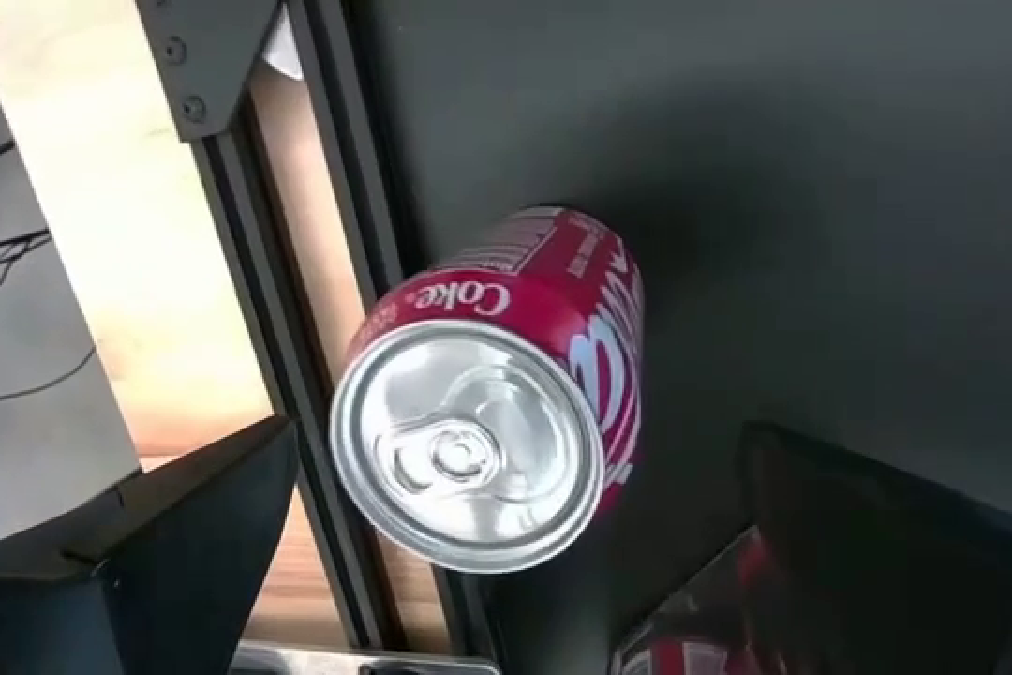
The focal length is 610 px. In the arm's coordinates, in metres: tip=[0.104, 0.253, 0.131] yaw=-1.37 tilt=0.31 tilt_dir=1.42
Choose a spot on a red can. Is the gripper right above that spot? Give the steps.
Red can: at (484, 432)
Spot straight below the gripper: (518, 448)
Error right in the picture ~ -0.005 m
Error up in the picture ~ 0.003 m
Picture right, in the arm's axes = (cos(yaw), sin(yaw)) = (cos(-1.37), sin(-1.37)) = (0.199, -0.980)
Picture up, in the arm's axes = (-sin(yaw), cos(yaw)) = (0.980, 0.199)
Move = error right * picture right + error up * picture up = -0.005 * (0.199, -0.980) + 0.003 * (0.980, 0.199) = (0.002, 0.005) m
New position = tip + move = (0.104, 0.253) + (0.002, 0.005) = (0.106, 0.258) m
Length of the move = sqrt(0.002**2 + 0.005**2) = 0.005 m
Lined up (within 0.02 m)? 0.005 < 0.02, so yes
